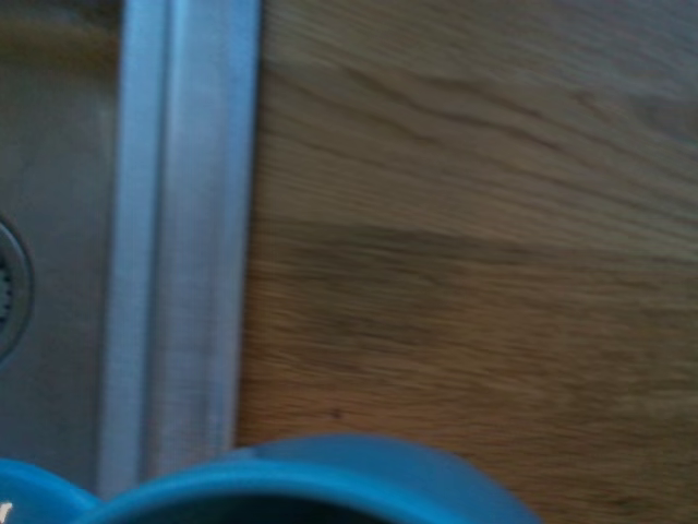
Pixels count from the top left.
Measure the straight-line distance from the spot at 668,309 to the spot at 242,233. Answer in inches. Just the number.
6.0
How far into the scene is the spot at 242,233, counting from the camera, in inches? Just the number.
9.1
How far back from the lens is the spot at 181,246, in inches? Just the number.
9.0
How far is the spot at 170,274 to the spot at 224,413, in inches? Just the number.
2.0
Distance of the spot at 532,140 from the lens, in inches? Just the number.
9.2
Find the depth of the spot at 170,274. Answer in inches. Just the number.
9.0
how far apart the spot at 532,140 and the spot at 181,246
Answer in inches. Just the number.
5.1
